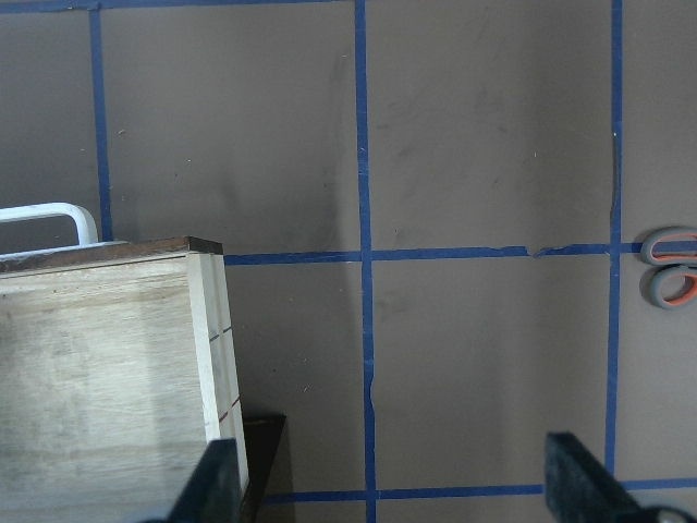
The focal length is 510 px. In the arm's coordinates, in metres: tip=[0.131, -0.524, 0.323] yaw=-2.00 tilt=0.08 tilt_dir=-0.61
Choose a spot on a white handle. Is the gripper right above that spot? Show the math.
White handle: at (83, 220)
Where the gripper would land: (362, 313)
Gap right in the image ≈ -0.187 m
Gap up in the image ≈ 0.086 m
Image right, in the arm's axes = (cos(yaw), sin(yaw)) = (cos(-2.00), sin(-2.00)) = (-0.416, -0.909)
Image up, in the arm's axes = (-sin(yaw), cos(yaw)) = (0.909, -0.416)
Move = gap right * image right + gap up * image up = -0.187 * (-0.416, -0.909) + 0.086 * (0.909, -0.416) = (0.156, 0.134) m
New position = tip + move = (0.131, -0.524) + (0.156, 0.134) = (0.287, -0.390) m
Length of the move = sqrt(0.156^2 + 0.134^2) = 0.206 m
Lined up (within 0.02 m)? 0.206 >= 0.02, so no
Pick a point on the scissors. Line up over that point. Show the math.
Scissors: at (681, 266)
Where the gripper would land: (362, 313)
Gap right in the image ≈ 0.305 m
Gap up in the image ≈ 0.037 m
Image right, in the arm's axes = (cos(yaw), sin(yaw)) = (cos(-2.00), sin(-2.00)) = (-0.416, -0.909)
Image up, in the arm's axes = (-sin(yaw), cos(yaw)) = (0.909, -0.416)
Move = gap right * image right + gap up * image up = 0.305 * (-0.416, -0.909) + 0.037 * (0.909, -0.416) = (-0.093, -0.293) m
New position = tip + move = (0.131, -0.524) + (-0.093, -0.293) = (0.038, -0.817) m
Length of the move = sqrt((-0.093)^2 + (-0.293)^2) = 0.307 m
Lined up before the move (within 0.02 m)? 0.307 >= 0.02, so no
